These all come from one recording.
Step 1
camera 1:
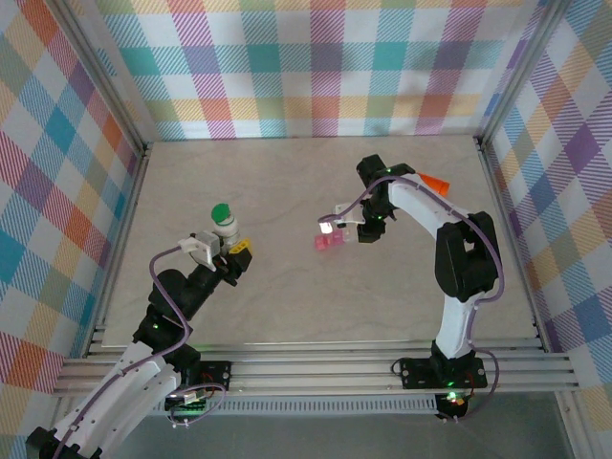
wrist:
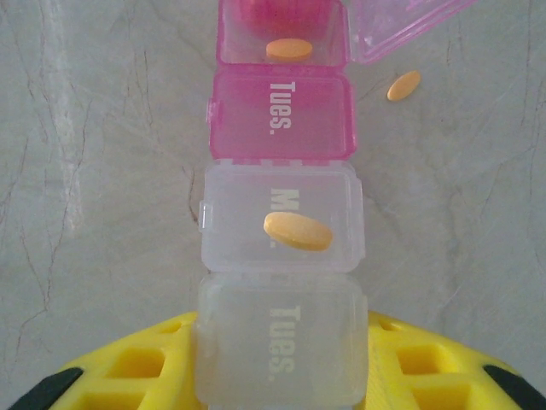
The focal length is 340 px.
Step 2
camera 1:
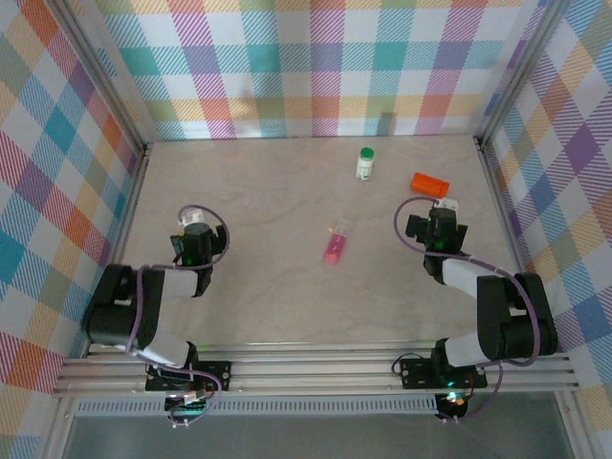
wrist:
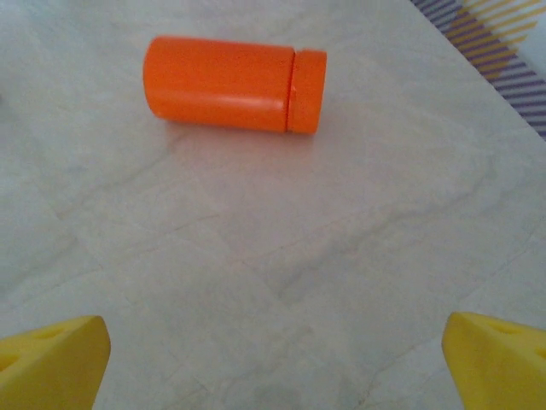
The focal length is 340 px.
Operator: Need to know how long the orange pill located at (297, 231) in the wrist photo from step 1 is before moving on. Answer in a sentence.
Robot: I'd say 1.8 centimetres.
